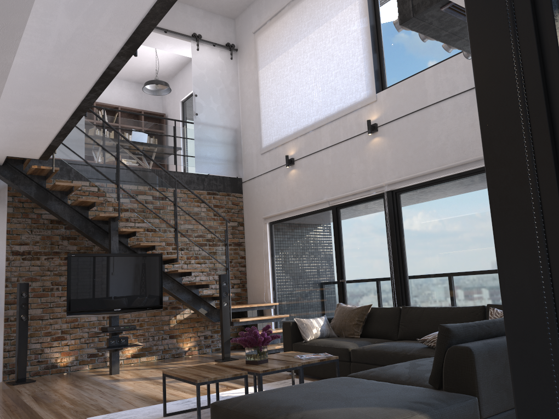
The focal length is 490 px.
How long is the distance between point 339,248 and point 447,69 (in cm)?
264

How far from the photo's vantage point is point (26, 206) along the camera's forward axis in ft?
21.5

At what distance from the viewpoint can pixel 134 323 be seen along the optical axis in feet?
23.4

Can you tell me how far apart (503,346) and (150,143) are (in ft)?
21.2

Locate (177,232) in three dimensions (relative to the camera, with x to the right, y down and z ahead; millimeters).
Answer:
(-1407, 317, 6682)

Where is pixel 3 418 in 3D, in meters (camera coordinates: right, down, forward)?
(-2.58, 1.95, 4.50)

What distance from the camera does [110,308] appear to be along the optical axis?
6063 millimetres

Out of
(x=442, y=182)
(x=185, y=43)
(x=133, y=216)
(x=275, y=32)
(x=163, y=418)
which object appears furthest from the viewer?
(x=185, y=43)

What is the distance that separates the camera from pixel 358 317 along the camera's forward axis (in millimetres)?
5315

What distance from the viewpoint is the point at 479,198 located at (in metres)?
5.00

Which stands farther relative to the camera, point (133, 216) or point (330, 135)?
point (133, 216)

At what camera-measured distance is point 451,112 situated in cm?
523

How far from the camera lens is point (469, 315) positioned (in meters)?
4.38

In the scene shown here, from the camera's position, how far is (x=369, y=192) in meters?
6.12

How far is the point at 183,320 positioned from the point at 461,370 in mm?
5699

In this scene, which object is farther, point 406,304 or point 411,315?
point 406,304

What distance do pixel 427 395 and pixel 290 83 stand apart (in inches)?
236

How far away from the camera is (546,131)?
2.96 feet

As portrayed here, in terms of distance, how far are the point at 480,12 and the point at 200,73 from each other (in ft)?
25.9

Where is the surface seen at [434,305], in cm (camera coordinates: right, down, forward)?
(172, 106, 537)

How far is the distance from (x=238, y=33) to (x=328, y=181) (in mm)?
3912

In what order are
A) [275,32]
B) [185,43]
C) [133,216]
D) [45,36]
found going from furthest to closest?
1. [185,43]
2. [275,32]
3. [133,216]
4. [45,36]

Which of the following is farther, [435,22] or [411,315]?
[411,315]
